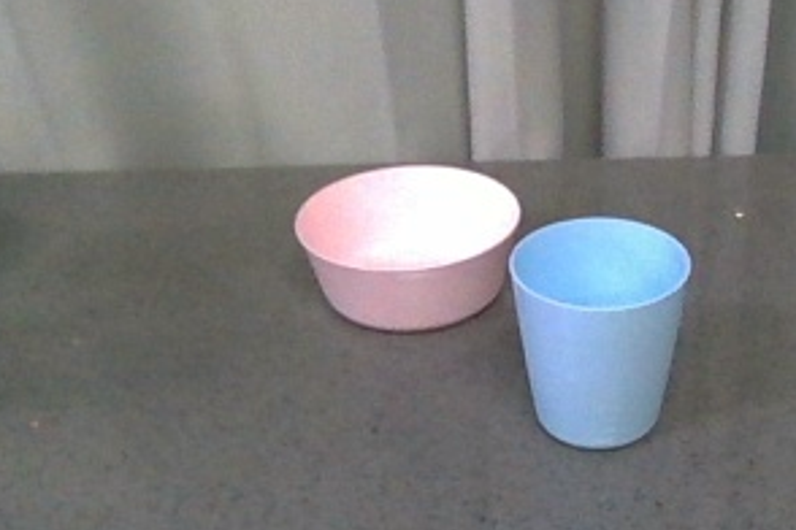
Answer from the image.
The cup at (597, 282) appears at a camera distance of 50.0 cm.
The maximum extent of the cup at (597, 282) is roughly 10.5 cm.
The cup at (597, 282) is roughly 6.5 cm across.
